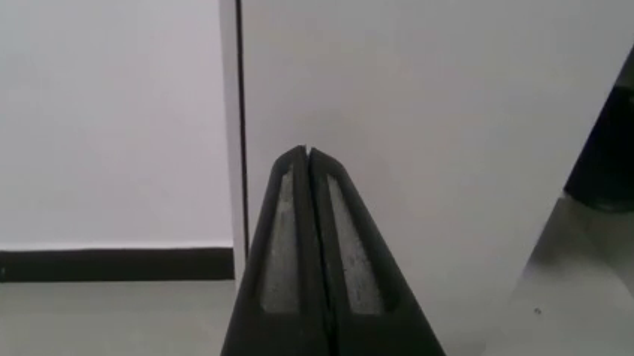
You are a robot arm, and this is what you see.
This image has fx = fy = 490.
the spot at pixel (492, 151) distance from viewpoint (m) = 0.402
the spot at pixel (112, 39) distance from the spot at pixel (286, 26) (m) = 0.401
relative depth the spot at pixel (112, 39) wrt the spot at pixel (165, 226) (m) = -0.208
